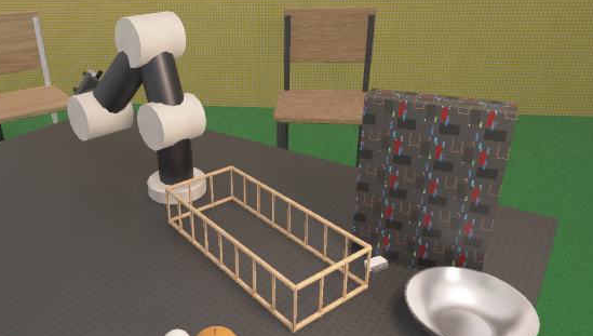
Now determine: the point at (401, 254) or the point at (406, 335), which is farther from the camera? point at (401, 254)
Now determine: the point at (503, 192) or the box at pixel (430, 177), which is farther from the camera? point at (503, 192)
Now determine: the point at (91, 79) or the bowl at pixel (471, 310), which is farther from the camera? point at (91, 79)
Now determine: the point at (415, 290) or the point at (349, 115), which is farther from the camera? point at (349, 115)
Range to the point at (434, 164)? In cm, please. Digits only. 75.3
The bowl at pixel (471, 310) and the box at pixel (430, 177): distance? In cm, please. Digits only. 20.3
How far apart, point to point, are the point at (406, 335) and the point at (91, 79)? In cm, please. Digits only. 87.5
